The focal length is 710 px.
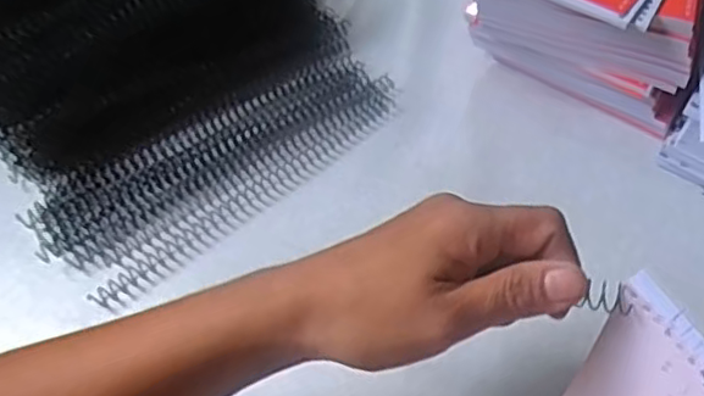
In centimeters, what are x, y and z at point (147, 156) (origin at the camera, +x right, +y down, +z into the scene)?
(-13.1, -2.9, 50.6)

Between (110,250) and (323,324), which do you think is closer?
(323,324)

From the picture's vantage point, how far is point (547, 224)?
281 millimetres

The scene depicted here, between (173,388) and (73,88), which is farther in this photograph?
(73,88)

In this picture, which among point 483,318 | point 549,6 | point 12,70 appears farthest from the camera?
point 12,70

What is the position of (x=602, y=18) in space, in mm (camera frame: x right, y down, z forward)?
(152, -109, 407)

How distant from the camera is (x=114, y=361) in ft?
0.972

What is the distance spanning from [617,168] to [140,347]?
1.065 feet

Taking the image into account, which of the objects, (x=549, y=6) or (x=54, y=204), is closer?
(x=549, y=6)

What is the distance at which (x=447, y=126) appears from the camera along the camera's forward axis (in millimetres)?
511

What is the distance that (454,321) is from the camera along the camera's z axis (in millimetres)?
269

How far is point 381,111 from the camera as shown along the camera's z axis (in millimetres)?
518

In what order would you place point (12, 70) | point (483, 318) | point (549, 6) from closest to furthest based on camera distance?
point (483, 318) < point (549, 6) < point (12, 70)

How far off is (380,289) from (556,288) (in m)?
0.068

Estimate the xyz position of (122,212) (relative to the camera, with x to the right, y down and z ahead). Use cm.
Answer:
(-13.9, 0.7, 48.8)

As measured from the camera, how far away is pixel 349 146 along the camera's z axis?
506 millimetres

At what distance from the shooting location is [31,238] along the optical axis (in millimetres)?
476

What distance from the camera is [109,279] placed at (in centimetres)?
45.7

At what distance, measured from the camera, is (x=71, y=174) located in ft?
1.657

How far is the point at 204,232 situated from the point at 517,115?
23.1 cm

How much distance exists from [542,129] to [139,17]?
0.945 feet

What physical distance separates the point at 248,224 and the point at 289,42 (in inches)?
5.93

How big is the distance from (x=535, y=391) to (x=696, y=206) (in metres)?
0.172
